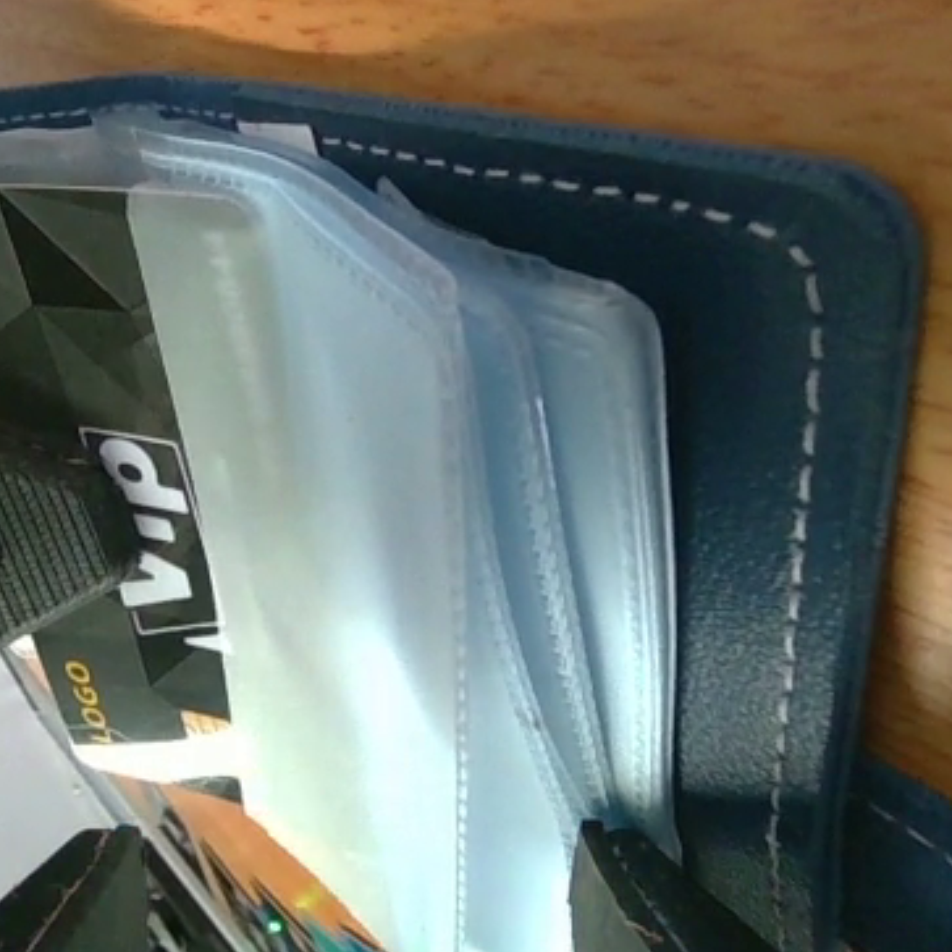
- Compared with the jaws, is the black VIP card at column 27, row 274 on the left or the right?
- Left
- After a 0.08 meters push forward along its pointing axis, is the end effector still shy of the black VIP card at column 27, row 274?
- No
